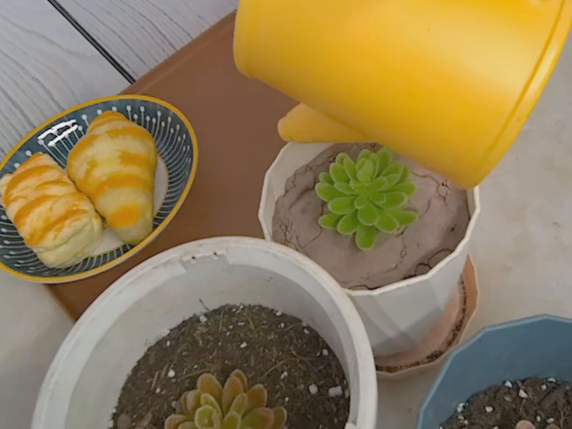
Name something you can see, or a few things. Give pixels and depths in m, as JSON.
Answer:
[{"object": "large white pot", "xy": [65, 415], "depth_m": 0.274}, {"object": "white faceted pot", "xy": [414, 307], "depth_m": 0.316}, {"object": "green succulent", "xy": [365, 196], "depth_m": 0.322}]

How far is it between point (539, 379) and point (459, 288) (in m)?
0.11

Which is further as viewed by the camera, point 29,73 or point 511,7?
point 29,73

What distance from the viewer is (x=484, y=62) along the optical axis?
19.0cm

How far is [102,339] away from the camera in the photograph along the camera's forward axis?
298 millimetres

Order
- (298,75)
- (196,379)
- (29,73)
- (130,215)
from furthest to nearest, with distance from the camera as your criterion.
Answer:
1. (29,73)
2. (130,215)
3. (196,379)
4. (298,75)

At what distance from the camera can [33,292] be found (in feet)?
1.57

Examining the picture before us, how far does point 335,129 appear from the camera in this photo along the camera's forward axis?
9.93 inches

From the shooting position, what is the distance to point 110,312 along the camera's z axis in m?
0.30

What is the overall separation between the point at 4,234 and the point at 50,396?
24.7 centimetres

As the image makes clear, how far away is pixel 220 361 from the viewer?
0.31 meters

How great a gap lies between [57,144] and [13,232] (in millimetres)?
93

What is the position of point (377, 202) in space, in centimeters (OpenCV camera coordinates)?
(5.6, -0.7, 31.9)

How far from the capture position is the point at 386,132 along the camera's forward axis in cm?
21.7

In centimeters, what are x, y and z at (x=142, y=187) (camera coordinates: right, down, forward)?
(-11.9, -2.1, 45.9)

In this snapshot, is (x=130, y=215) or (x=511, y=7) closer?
(x=511, y=7)

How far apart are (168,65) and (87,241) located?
23.4 cm

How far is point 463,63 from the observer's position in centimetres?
19.1
